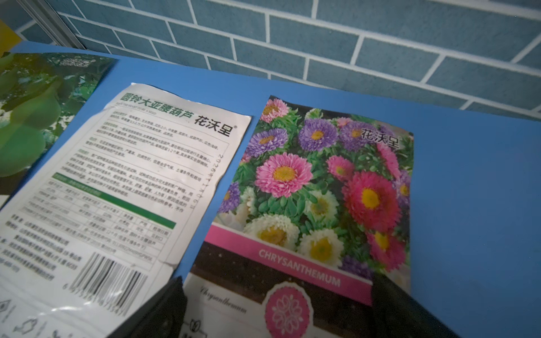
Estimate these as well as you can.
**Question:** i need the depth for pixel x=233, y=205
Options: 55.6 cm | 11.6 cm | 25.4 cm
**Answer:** 11.6 cm

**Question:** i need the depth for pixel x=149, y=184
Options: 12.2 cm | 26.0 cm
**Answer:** 12.2 cm

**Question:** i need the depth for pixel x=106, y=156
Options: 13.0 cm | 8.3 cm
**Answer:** 13.0 cm

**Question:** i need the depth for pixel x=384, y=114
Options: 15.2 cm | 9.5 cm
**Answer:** 15.2 cm

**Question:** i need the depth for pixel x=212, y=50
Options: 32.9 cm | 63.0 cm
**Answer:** 32.9 cm

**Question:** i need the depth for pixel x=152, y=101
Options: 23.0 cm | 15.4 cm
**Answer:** 15.4 cm

